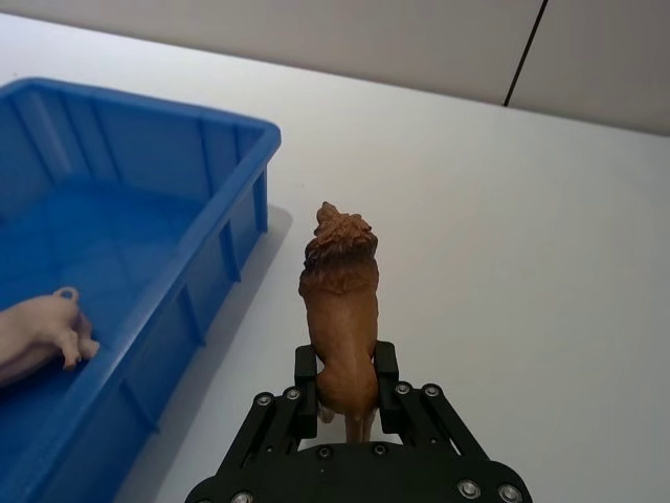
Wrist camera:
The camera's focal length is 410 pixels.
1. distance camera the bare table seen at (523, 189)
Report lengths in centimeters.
34.6 centimeters
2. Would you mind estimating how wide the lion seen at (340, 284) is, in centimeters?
2.9 centimeters
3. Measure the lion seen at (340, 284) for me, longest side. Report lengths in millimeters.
79 millimeters
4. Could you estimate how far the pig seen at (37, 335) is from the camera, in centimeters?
19.1 centimeters
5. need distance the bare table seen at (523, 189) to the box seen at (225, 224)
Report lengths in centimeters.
25.8 centimeters
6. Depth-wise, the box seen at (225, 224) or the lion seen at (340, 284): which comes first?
The lion
